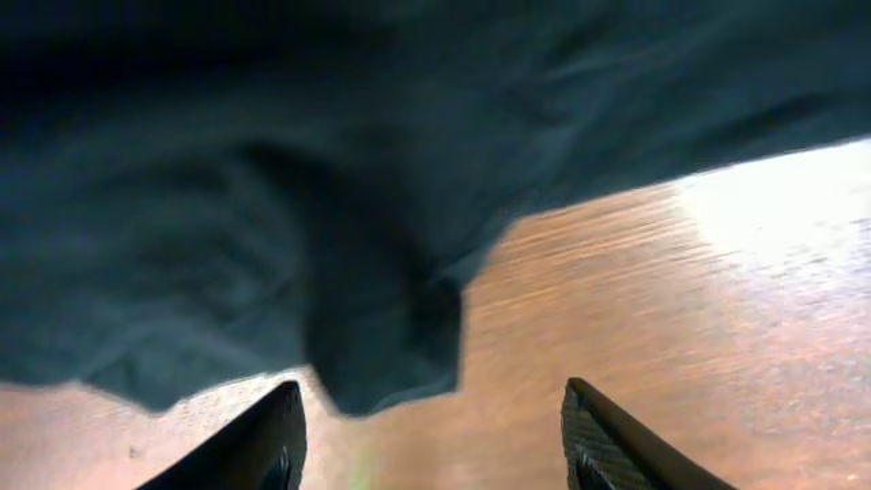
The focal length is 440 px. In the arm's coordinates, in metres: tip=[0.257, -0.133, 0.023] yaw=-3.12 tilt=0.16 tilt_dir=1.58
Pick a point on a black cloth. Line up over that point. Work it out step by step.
Black cloth: at (388, 357)
Going straight down, the gripper lands at: (435, 298)
Gap right in the image ~ -0.013 m
Gap up in the image ~ -0.021 m
Image right, in the arm's axes = (cos(yaw), sin(yaw)) = (cos(-3.12), sin(-3.12)) = (-1.000, -0.022)
Image up, in the arm's axes = (-sin(yaw), cos(yaw)) = (0.022, -1.000)
Move = gap right * image right + gap up * image up = -0.013 * (-1.000, -0.022) + (-0.021) * (0.022, -1.000) = (0.013, 0.021) m
Goal = tip + move = (0.257, -0.133) + (0.013, 0.021) = (0.270, -0.112) m
Length of the move = sqrt(0.013**2 + 0.021**2) = 0.025 m
Lined up to begin with (within 0.02 m)? 0.025 >= 0.02, so no
